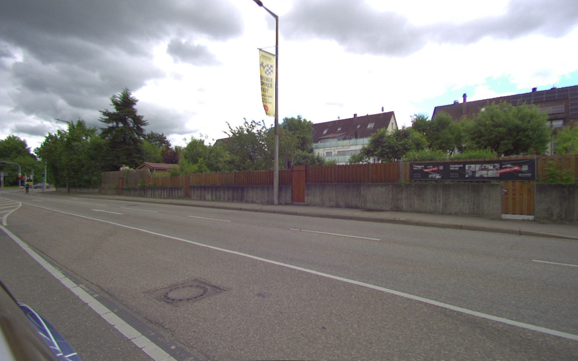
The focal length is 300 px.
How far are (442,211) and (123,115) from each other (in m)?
37.8

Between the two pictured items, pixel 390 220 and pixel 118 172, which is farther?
pixel 118 172

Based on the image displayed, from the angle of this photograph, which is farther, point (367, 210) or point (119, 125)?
point (119, 125)

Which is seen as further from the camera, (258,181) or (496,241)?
(258,181)

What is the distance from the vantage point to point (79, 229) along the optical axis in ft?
31.9

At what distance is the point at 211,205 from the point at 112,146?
26178mm

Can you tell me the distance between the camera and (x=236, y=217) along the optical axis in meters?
12.8

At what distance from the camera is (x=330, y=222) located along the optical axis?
35.6 ft

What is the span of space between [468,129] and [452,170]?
1283 centimetres

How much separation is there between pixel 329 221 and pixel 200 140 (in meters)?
27.4

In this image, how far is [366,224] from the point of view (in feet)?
33.2

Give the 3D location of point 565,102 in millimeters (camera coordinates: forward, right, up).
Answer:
(35120, 32885, 8796)

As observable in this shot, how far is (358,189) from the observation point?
14.4m

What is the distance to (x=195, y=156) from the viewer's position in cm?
3458

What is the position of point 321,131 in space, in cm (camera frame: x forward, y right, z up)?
(5833, 712, 904)

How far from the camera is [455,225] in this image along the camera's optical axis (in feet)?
30.0

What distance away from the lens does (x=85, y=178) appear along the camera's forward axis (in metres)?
39.9

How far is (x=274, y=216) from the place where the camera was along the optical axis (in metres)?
12.8

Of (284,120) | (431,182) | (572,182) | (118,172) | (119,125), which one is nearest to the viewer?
(572,182)

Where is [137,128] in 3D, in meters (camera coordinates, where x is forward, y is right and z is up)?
(41.14, -20.09, 6.81)

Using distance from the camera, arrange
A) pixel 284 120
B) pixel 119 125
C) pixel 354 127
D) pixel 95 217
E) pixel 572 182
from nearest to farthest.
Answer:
pixel 572 182, pixel 95 217, pixel 119 125, pixel 284 120, pixel 354 127

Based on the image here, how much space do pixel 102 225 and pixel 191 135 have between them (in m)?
26.2

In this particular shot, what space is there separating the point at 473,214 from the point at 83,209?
64.7 feet
